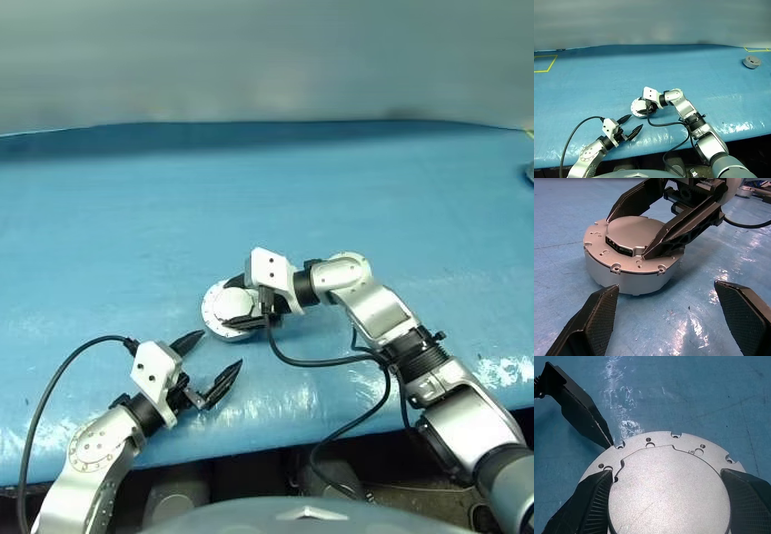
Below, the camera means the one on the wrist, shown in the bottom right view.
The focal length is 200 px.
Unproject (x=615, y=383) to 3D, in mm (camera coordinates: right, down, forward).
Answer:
(-37, -60, 202)

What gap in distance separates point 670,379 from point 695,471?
5.28 inches

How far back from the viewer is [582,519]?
65 mm

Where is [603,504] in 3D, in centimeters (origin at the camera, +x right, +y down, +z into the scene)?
(-2.1, 2.5, 8.5)

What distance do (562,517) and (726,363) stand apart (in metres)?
0.23

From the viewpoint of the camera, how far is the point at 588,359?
0.22 meters

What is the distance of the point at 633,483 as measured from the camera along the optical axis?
0.10 metres

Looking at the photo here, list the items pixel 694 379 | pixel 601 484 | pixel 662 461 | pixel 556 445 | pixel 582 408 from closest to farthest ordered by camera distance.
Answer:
1. pixel 601 484
2. pixel 662 461
3. pixel 582 408
4. pixel 556 445
5. pixel 694 379

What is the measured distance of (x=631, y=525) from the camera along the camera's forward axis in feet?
0.27

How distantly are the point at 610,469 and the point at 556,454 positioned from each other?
7.2 cm

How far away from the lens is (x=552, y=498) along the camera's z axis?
0.14 m

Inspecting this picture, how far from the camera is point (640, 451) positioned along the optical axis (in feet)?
0.36

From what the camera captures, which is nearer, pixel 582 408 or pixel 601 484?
pixel 601 484

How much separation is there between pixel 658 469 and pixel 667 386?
0.406ft

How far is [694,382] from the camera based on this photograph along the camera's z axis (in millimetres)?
209

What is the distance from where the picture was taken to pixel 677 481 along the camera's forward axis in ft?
0.32

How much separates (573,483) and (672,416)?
0.325 ft

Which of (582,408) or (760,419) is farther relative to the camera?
(760,419)

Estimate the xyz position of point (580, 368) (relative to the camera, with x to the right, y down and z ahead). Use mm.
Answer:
(-76, -80, 213)

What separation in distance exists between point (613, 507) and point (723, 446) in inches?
4.43

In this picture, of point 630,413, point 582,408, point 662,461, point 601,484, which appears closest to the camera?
point 601,484

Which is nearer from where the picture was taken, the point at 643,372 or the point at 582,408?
the point at 582,408

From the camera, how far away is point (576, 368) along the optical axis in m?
0.21
